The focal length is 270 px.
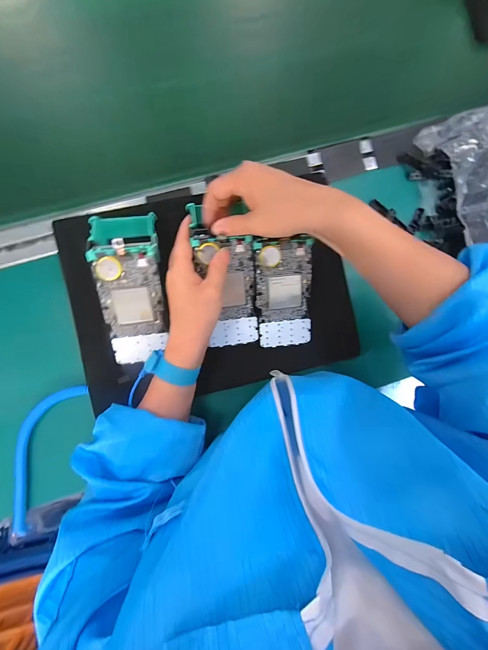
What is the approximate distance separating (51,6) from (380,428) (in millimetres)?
921

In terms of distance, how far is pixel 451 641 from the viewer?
131mm

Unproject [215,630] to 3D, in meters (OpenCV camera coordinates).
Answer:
(-0.015, 0.165, 0.148)

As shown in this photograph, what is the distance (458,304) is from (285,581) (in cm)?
25.0

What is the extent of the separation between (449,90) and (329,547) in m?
0.65

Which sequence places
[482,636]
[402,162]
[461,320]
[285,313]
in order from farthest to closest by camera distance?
[402,162]
[285,313]
[461,320]
[482,636]

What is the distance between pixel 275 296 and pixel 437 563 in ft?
0.85

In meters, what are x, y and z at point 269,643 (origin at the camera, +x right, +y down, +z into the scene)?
(0.013, 0.166, 0.143)

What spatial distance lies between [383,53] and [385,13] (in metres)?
0.05

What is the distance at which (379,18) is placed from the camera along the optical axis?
462 millimetres

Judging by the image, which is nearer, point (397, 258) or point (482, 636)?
point (482, 636)

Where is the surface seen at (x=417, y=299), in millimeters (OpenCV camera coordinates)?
(163, -24, 257)

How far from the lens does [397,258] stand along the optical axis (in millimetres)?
245

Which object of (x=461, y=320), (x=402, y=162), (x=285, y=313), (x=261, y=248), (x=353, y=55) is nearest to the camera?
(x=461, y=320)

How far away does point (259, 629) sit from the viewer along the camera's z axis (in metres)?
0.15

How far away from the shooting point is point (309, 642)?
0.457 ft

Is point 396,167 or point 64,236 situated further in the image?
point 396,167

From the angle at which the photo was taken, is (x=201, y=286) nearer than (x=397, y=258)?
No

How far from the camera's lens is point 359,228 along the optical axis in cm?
24.5

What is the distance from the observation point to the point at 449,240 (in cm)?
37.5

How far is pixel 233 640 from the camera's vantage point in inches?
5.73

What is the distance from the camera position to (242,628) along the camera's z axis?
148 mm

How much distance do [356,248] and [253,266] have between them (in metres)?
0.12
